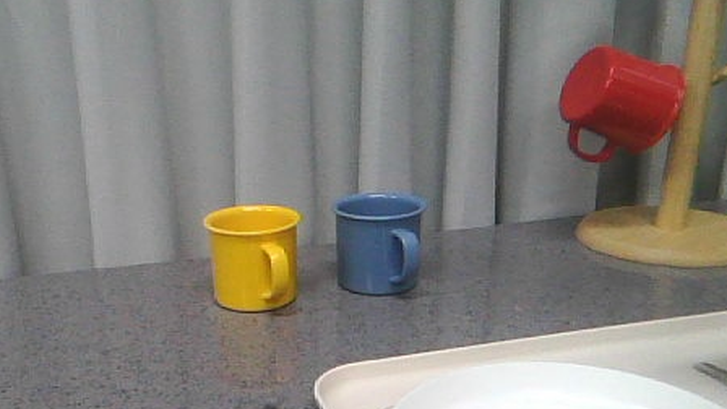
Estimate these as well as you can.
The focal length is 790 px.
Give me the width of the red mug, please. I'd put it at 9.8 centimeters.
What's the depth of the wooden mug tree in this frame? It's 72.6 centimeters away.
